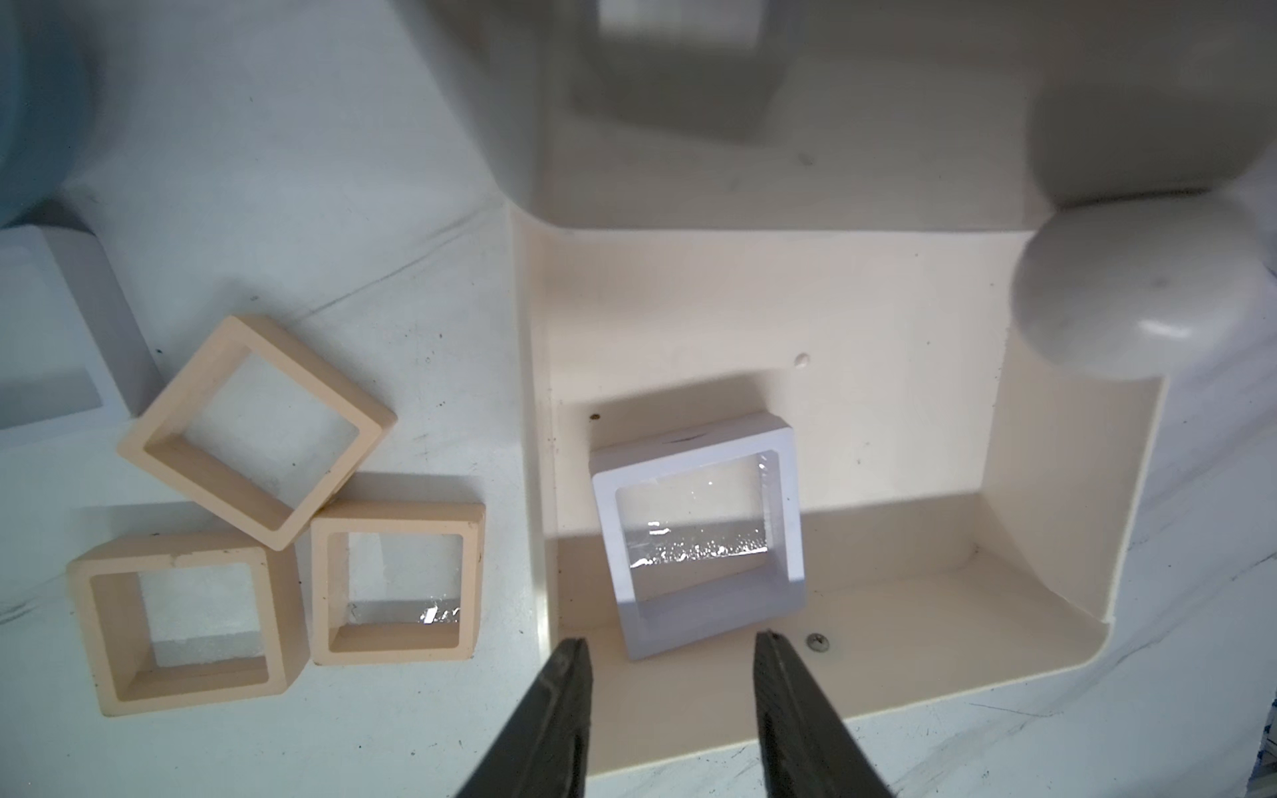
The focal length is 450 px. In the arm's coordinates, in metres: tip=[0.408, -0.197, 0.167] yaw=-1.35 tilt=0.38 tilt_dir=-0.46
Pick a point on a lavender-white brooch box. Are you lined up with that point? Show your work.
Lavender-white brooch box: at (711, 612)
Going straight down, the gripper lands at: (607, 505)
Error right in the picture ≈ 0.045 m
Error up in the picture ≈ -0.054 m
Picture right, in the arm's axes = (cos(yaw), sin(yaw)) = (cos(-1.35), sin(-1.35)) = (0.219, -0.976)
Picture up, in the arm's axes = (-sin(yaw), cos(yaw)) = (0.976, 0.219)
Move = error right · picture right + error up · picture up = 0.045 · (0.219, -0.976) + (-0.054) · (0.976, 0.219) = (-0.043, -0.056) m
Goal = tip + move = (0.408, -0.197) + (-0.043, -0.056) = (0.365, -0.253) m
Distance to move = √((-0.043)² + (-0.056)²) = 0.071 m
Lined up (within 0.02 m)? 0.071 ≥ 0.02, so no
